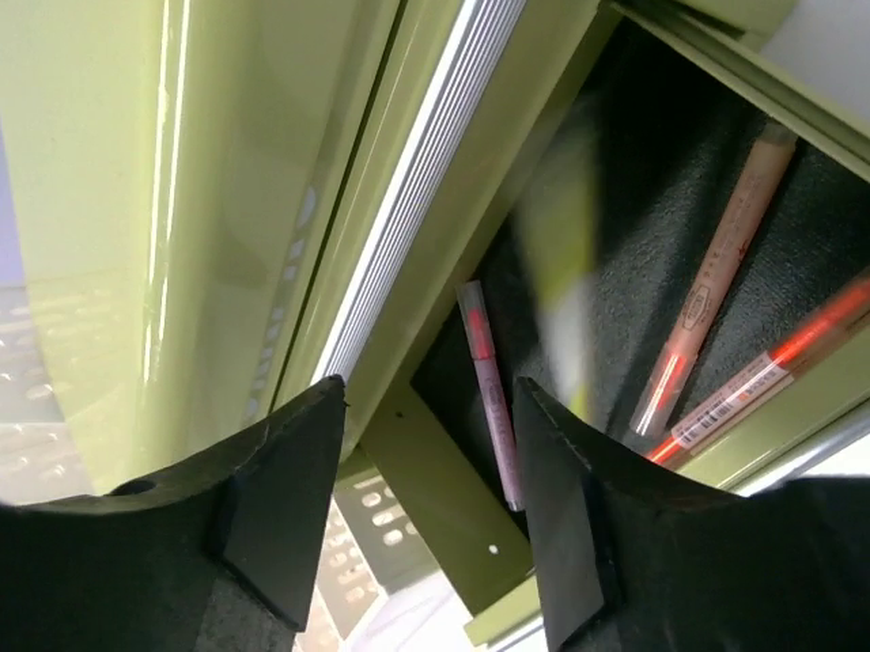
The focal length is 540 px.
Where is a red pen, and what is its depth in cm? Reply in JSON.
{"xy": [779, 371], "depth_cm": 17.7}
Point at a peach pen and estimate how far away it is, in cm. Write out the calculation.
Location: (714, 292)
Endpoints: (696, 274), (727, 288)
Apparent size = sqrt((727 - 696)^2 + (288 - 274)^2) = 34 px
Actual size ≈ 1.1 cm
Distance = focal length * actual size / apparent size = 540 * 1.1 / 34 = 17.5 cm
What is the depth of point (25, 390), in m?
0.266
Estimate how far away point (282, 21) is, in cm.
9.1
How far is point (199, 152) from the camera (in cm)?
10.4
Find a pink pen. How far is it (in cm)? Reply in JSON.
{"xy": [490, 406], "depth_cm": 27.0}
